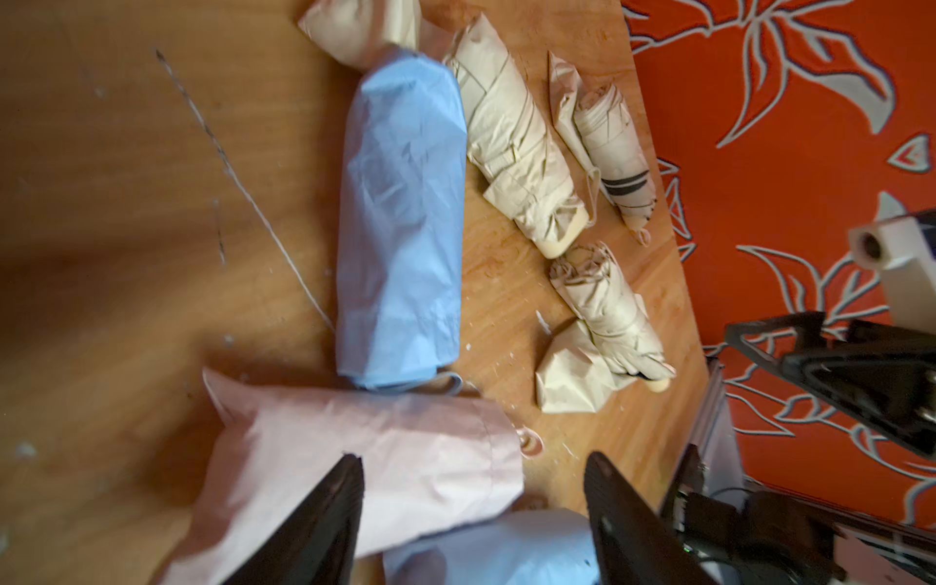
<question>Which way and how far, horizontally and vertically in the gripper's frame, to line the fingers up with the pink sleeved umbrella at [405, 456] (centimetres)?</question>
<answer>You'd move 3.3 cm left and 5.6 cm down.</answer>
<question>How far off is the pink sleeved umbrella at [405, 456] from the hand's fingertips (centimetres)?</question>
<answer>Around 8.0 cm, I'd say.</answer>
